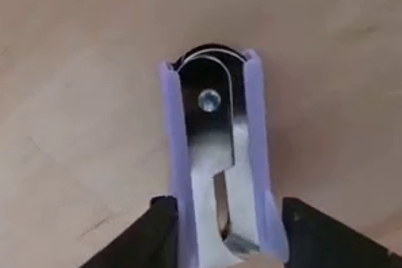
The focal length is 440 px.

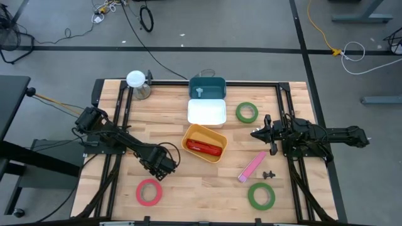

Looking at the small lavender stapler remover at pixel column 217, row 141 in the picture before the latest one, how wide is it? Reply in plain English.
I'd put it at 24 mm.

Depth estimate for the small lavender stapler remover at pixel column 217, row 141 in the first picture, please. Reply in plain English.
I'd estimate 108 mm.

